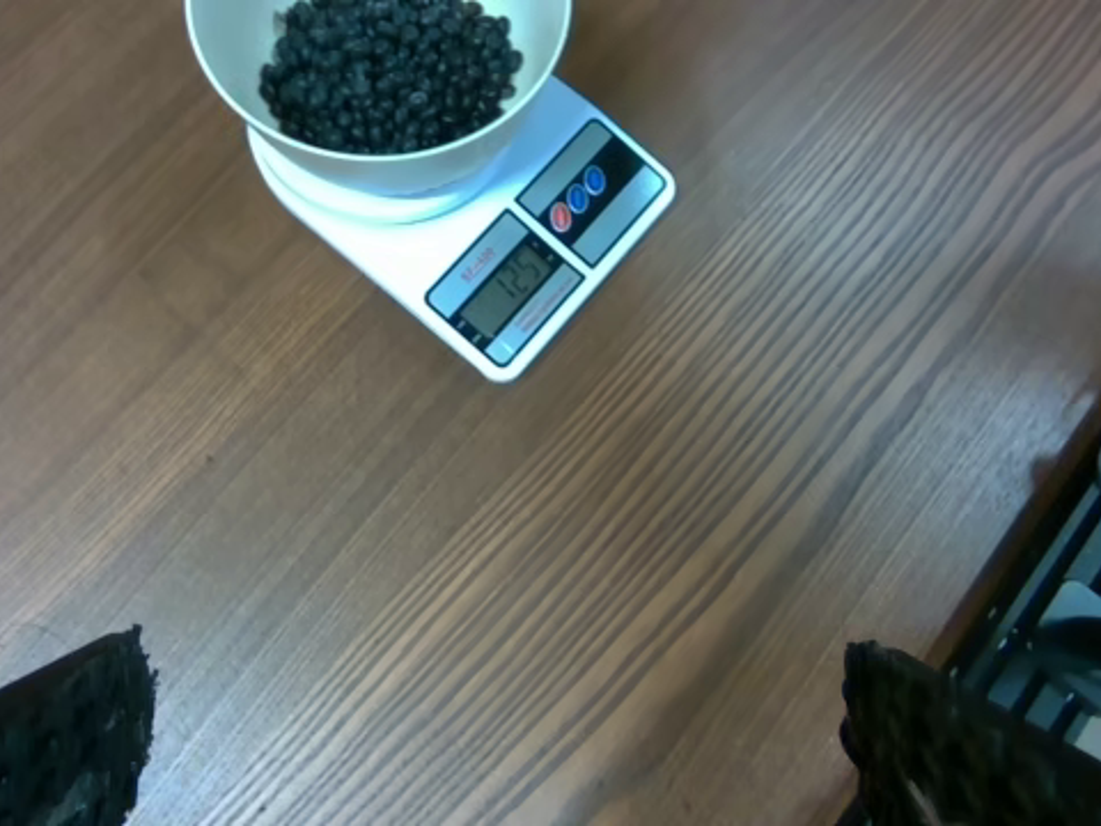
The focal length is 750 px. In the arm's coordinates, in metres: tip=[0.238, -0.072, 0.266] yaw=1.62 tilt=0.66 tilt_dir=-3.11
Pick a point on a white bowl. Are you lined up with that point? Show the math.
White bowl: at (219, 44)
Where the gripper would land, going straight down: (502, 596)
Error right in the picture: about -0.127 m
Error up in the picture: about 0.241 m
Picture right, in the arm's axes = (cos(yaw), sin(yaw)) = (cos(1.62), sin(1.62)) = (-0.049, 0.999)
Picture up, in the arm's axes = (-sin(yaw), cos(yaw)) = (-0.999, -0.049)
Move = error right * picture right + error up * picture up = -0.127 * (-0.049, 0.999) + 0.241 * (-0.999, -0.049) = (-0.235, -0.139) m
Goal = tip + move = (0.238, -0.072) + (-0.235, -0.139) = (0.003, -0.211) m
Distance to move = sqrt((-0.235)^2 + (-0.139)^2) = 0.273 m
Lined up (within 0.02 m)? 0.273 >= 0.02, so no
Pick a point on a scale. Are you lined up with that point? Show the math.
Scale: at (494, 251)
Where the gripper would land, going straight down: (502, 596)
Error right in the picture: about -0.005 m
Error up in the picture: about 0.174 m
Picture right, in the arm's axes = (cos(yaw), sin(yaw)) = (cos(1.62), sin(1.62)) = (-0.049, 0.999)
Picture up, in the arm's axes = (-sin(yaw), cos(yaw)) = (-0.999, -0.049)
Move = error right * picture right + error up * picture up = -0.005 * (-0.049, 0.999) + 0.174 * (-0.999, -0.049) = (-0.174, -0.014) m
Goal = tip + move = (0.238, -0.072) + (-0.174, -0.014) = (0.064, -0.086) m
Distance to move = sqrt((-0.174)^2 + (-0.014)^2) = 0.175 m
Lined up (within 0.02 m)? 0.175 >= 0.02, so no
